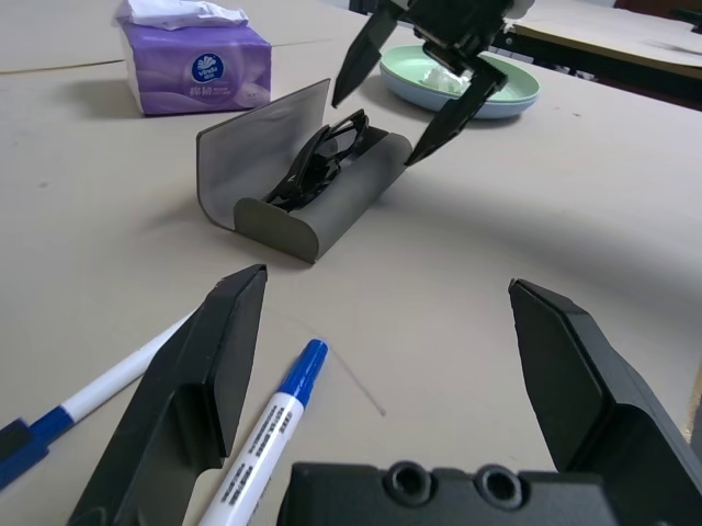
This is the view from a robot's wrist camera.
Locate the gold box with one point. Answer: can't see any gold box
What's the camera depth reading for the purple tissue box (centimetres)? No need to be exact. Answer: 38 centimeters
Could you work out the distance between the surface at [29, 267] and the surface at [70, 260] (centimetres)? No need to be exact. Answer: 2 centimeters
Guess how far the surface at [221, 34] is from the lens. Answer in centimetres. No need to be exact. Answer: 39 centimeters
